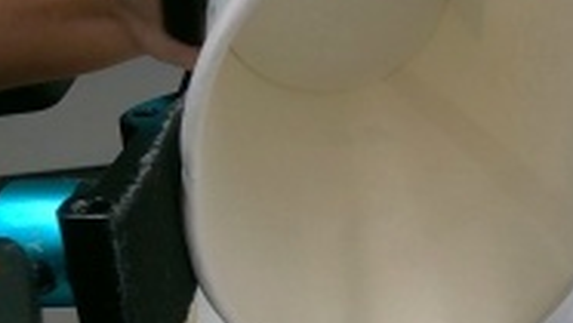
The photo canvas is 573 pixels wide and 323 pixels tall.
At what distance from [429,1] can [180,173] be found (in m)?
0.08

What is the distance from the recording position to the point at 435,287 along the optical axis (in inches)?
4.53

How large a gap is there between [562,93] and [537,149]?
0.01 metres

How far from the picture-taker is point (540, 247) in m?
0.11

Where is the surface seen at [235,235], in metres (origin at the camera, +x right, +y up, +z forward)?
(-0.007, -0.011, 0.103)

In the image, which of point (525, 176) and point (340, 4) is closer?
point (525, 176)

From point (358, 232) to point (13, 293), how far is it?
71 millimetres

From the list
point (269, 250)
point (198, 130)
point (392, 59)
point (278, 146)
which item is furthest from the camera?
point (392, 59)

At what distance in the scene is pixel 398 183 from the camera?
139 mm

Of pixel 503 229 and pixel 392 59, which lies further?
pixel 392 59

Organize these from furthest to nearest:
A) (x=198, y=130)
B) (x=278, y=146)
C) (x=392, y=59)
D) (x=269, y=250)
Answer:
1. (x=392, y=59)
2. (x=278, y=146)
3. (x=269, y=250)
4. (x=198, y=130)

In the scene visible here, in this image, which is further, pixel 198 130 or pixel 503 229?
pixel 503 229

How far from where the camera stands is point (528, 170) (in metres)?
0.12

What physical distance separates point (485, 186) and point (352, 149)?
0.03m

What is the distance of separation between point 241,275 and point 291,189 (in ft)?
0.11

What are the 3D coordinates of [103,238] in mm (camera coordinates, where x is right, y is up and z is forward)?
(-20, -8, 75)

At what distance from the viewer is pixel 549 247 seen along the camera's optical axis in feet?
0.35

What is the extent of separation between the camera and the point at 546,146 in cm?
11.0

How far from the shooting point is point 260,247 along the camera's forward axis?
10.7 cm

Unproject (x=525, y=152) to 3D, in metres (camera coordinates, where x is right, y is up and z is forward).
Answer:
(0.043, 0.002, 0.116)

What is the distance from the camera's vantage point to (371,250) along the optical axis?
12.3 centimetres

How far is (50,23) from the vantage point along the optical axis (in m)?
0.32

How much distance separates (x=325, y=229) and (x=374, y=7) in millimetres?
54
